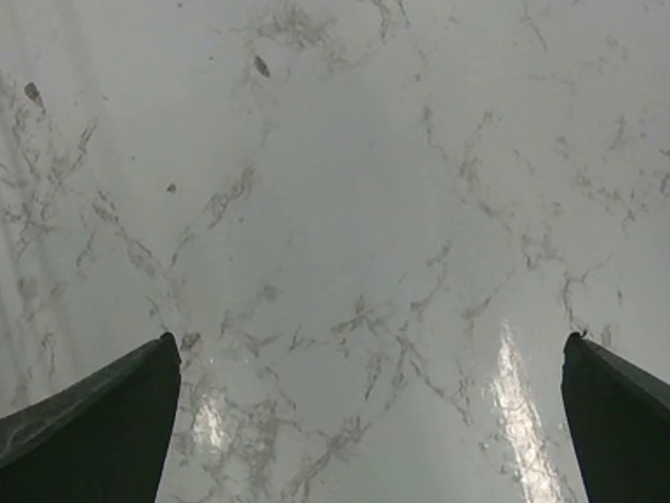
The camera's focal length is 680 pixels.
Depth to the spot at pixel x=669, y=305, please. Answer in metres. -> 0.331 metres
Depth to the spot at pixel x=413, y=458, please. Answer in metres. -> 0.346 metres
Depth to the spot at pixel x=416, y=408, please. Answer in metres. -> 0.347 metres
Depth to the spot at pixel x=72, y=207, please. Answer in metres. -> 0.378 metres
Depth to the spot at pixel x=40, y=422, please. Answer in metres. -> 0.100 metres
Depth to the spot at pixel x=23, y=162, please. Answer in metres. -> 0.383 metres
